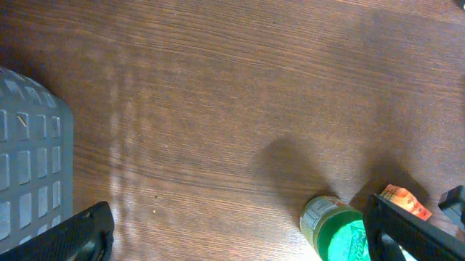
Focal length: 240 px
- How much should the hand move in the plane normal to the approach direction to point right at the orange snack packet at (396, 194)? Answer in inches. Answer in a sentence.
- The gripper should go 7.9 in to the right and 4.9 in down.
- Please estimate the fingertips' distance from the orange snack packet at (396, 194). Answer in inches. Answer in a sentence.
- The distance separating the orange snack packet at (396, 194) from the fingertips is 11.0 in.
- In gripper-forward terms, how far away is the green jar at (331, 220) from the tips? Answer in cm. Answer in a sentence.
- The axial distance from the jaws to the green jar at (331, 220) is 10.3 cm.
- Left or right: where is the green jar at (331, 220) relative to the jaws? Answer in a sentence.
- The side of the gripper that the green jar at (331, 220) is on is the right.
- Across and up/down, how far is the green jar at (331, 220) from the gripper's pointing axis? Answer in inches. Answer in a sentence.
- Move the gripper 4.0 in to the right and 4.5 in down.
